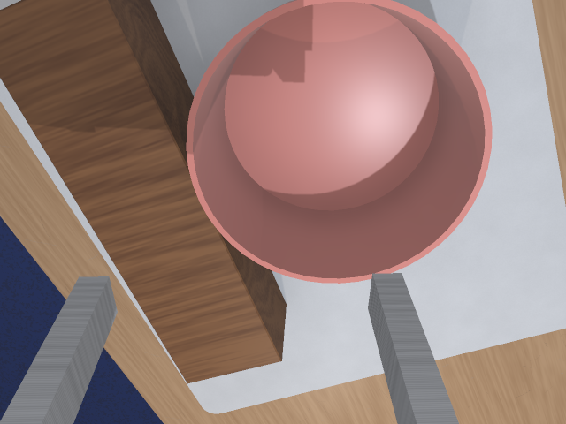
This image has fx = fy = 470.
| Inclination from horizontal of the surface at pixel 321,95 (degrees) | 0 |
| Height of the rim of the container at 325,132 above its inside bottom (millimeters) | 77 |
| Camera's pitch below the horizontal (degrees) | 63 |
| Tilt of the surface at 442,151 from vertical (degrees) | 2 |
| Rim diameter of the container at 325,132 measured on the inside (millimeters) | 133 |
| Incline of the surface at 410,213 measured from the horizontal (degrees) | 89 |
